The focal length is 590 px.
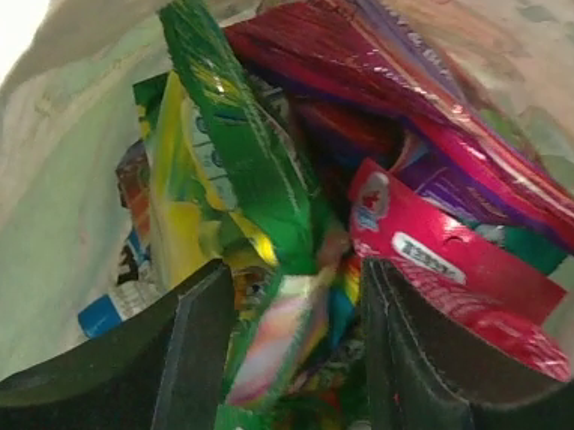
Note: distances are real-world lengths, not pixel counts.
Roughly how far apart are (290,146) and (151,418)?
86 millimetres

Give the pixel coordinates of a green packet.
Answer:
(236, 152)

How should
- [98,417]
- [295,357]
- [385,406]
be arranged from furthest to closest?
[295,357] → [385,406] → [98,417]

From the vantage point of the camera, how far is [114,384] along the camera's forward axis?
74 mm

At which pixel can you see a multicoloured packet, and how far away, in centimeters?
(289, 333), 14.9 centimeters

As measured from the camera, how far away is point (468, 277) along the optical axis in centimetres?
15.9

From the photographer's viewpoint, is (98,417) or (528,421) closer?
(528,421)

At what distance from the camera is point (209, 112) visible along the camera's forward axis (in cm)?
14.4

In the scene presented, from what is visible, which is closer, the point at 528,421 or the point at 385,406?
the point at 528,421

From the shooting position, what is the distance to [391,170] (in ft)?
0.541

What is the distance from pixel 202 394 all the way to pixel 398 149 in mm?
89

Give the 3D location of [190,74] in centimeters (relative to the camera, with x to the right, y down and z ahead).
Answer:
(-2.3, -3.4, 14.3)

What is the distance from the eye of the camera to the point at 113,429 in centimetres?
6.5

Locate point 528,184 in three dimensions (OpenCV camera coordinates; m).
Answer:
(0.065, -0.008, 0.155)

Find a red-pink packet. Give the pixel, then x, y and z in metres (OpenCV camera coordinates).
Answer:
(469,265), at (0.050, 0.014, 0.159)

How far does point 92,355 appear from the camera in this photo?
0.087 m

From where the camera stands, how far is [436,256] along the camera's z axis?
0.522ft

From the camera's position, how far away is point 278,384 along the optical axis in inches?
6.10

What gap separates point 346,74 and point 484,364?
0.323ft
